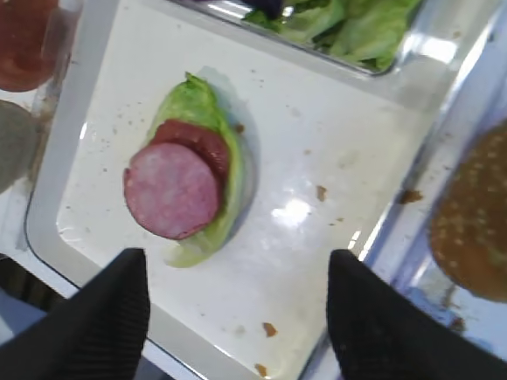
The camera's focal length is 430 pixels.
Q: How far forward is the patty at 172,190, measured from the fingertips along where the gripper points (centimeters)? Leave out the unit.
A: 14.1
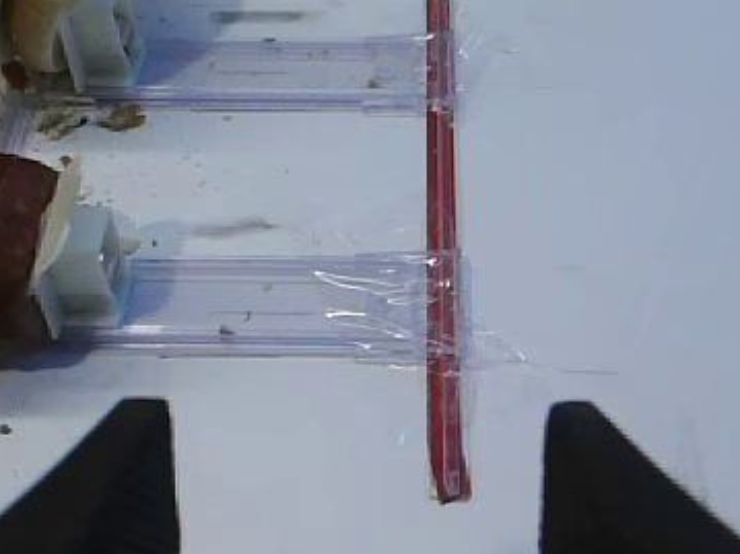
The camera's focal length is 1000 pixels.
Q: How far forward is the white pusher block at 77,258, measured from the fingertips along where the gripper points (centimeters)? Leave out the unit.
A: 17.6
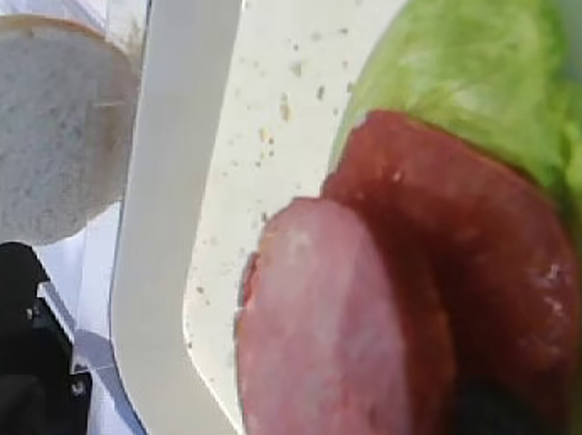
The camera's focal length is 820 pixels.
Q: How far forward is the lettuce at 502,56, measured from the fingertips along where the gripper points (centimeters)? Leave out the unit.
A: 2.9
